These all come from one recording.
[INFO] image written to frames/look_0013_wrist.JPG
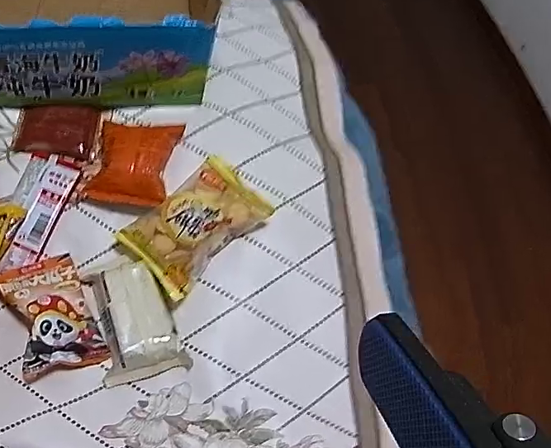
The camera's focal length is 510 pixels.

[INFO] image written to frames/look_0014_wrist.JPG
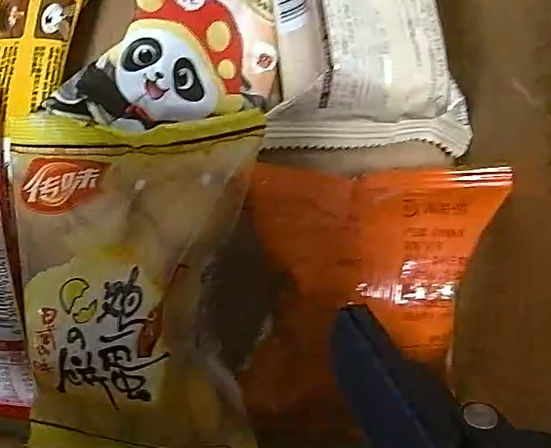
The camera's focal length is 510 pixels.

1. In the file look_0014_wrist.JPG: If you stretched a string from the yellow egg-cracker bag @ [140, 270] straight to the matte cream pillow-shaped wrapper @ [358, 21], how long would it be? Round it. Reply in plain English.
From the yellow egg-cracker bag @ [140, 270] to the matte cream pillow-shaped wrapper @ [358, 21] it is 10 cm.
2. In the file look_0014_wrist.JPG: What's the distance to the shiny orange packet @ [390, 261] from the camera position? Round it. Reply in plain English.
The distance between the lens and the shiny orange packet @ [390, 261] is 13 cm.
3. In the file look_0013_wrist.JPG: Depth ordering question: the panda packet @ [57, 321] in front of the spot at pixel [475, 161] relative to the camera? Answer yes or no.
Yes.
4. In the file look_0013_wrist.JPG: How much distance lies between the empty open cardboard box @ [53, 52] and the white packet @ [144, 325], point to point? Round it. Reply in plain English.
The empty open cardboard box @ [53, 52] and the white packet @ [144, 325] sit about 26 cm from each other.
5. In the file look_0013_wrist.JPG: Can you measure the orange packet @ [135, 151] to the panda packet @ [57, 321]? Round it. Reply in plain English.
The segment joining the orange packet @ [135, 151] and the panda packet @ [57, 321] has a length of 17 cm.
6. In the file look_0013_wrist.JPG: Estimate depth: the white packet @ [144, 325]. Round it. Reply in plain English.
Seen from the camera, the white packet @ [144, 325] lies at a depth of 39 cm.
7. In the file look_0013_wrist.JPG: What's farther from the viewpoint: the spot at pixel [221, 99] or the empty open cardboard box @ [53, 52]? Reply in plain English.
Comparing the spot at pixel [221, 99] with the empty open cardboard box @ [53, 52], the object at greater depth is the spot at pixel [221, 99].
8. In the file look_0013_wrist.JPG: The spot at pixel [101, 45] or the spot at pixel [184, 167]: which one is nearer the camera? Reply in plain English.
The nearer to the camera, of the spot at pixel [101, 45] and the spot at pixel [184, 167], is the spot at pixel [101, 45].
